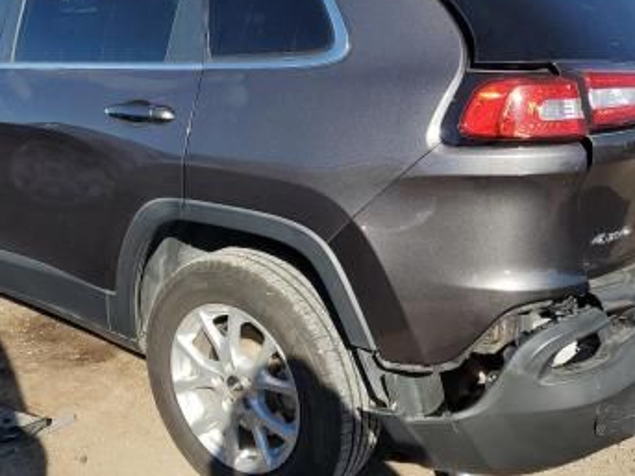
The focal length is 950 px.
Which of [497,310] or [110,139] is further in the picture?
[110,139]

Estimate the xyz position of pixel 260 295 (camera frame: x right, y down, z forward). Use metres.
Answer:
(-0.17, 0.17, 2.87)

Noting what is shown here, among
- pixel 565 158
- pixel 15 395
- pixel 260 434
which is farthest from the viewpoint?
pixel 15 395

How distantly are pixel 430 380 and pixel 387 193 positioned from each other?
0.57 metres

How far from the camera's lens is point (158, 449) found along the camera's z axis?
348 centimetres

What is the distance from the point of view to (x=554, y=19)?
265cm

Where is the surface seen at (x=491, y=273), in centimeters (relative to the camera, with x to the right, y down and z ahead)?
(44, 9, 250)

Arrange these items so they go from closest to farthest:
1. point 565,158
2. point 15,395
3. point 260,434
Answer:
point 565,158 → point 260,434 → point 15,395

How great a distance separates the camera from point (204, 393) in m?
3.22

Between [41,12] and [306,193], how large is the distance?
1515 mm

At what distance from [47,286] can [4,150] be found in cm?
54

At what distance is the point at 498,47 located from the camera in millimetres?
2545

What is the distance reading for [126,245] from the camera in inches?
126

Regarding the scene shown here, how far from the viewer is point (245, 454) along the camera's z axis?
3.13 metres

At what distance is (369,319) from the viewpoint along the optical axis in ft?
8.81

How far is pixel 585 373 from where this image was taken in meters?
2.61

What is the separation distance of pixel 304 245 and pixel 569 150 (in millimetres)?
758

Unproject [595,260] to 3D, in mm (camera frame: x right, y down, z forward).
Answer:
(727, 57, 2604)

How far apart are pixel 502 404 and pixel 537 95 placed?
2.65ft

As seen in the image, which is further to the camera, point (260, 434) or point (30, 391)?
point (30, 391)

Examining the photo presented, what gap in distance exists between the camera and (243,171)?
2806 millimetres

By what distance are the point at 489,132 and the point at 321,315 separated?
2.45 feet

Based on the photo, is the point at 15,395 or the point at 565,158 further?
the point at 15,395
